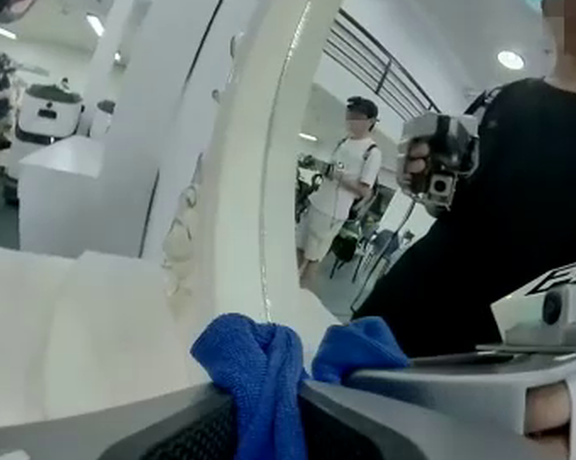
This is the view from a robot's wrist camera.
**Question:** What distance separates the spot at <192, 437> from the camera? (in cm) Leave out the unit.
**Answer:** 6.0

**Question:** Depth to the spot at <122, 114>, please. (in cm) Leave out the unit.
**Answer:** 88.2

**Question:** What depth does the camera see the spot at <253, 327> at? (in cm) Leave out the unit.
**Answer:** 10.0

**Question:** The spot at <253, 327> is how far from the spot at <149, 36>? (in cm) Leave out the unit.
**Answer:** 120.3

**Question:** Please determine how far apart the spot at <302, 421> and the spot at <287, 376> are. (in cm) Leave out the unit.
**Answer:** 1.8

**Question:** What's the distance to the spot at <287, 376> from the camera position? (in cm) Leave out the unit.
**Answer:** 9.0

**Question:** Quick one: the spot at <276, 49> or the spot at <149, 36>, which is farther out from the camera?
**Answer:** spot at <149, 36>

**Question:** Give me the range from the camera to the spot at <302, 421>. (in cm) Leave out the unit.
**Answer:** 8.1

